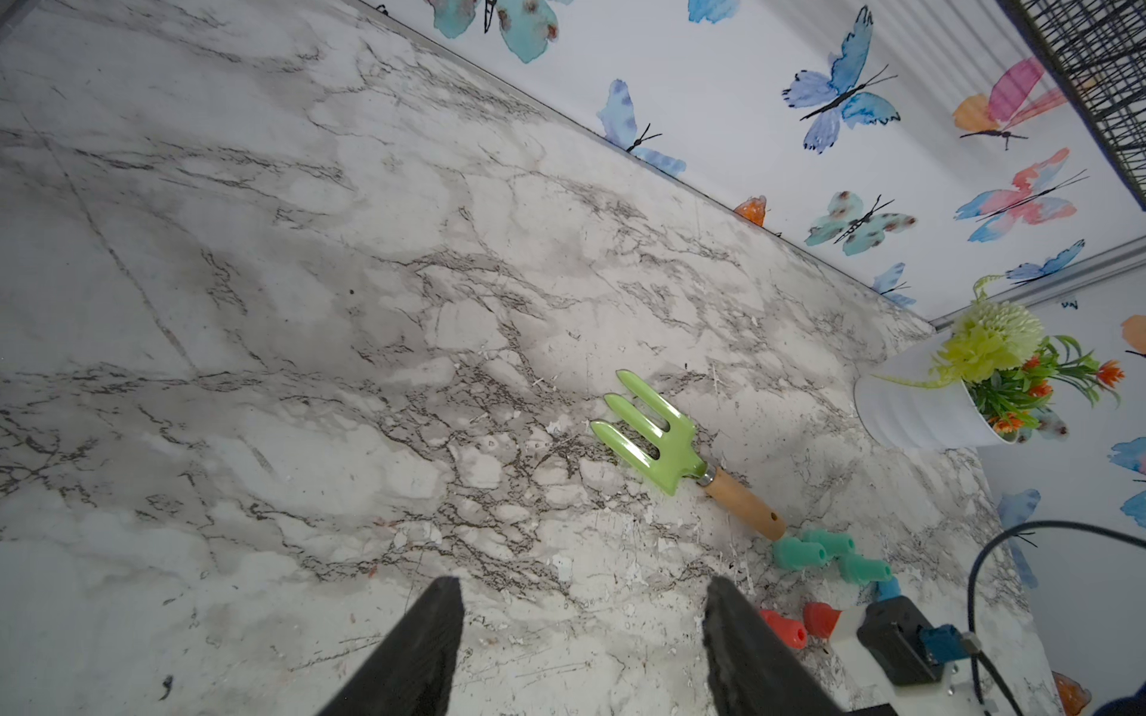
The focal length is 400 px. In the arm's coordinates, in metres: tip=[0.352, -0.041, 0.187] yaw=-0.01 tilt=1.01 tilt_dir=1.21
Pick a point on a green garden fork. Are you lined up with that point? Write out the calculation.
Green garden fork: pixel (678, 463)
Spot straight below the gripper: (433, 579)
Gap right in the picture: about 0.186 m
Gap up in the picture: about 0.080 m
Picture right, in the arm's axes = (cos(yaw), sin(yaw)) = (cos(-0.01), sin(-0.01)) = (1.000, -0.010)
Picture up, in the arm's axes = (-sin(yaw), cos(yaw)) = (0.010, 1.000)
Move = gap right * picture right + gap up * picture up = 0.186 * (1.000, -0.010) + 0.080 * (0.010, 1.000) = (0.187, 0.078) m
Goal = tip + move = (0.352, -0.041) + (0.187, 0.078) = (0.539, 0.037) m
Distance to move = sqrt(0.187^2 + 0.078^2) = 0.203 m
Lined up (within 0.02 m)? 0.203 >= 0.02, so no
